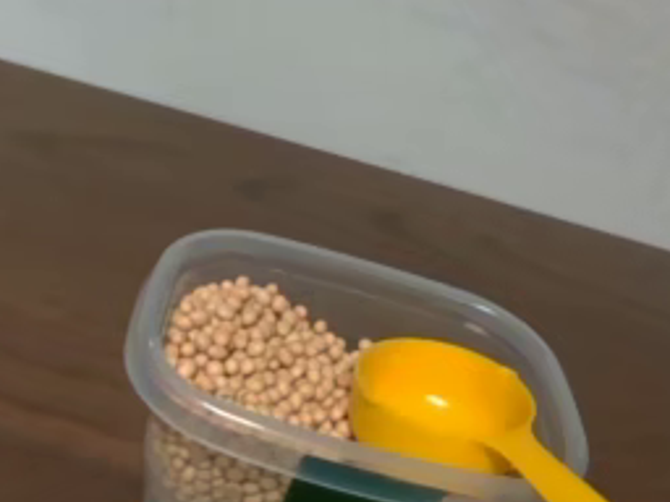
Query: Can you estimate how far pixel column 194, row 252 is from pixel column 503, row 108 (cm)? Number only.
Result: 34.9
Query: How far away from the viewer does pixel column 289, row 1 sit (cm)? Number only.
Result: 56.9
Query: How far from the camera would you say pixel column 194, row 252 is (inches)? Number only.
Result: 12.6
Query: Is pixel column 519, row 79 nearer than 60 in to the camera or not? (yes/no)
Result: Yes
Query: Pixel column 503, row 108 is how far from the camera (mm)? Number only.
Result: 608
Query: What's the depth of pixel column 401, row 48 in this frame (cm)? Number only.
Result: 58.7
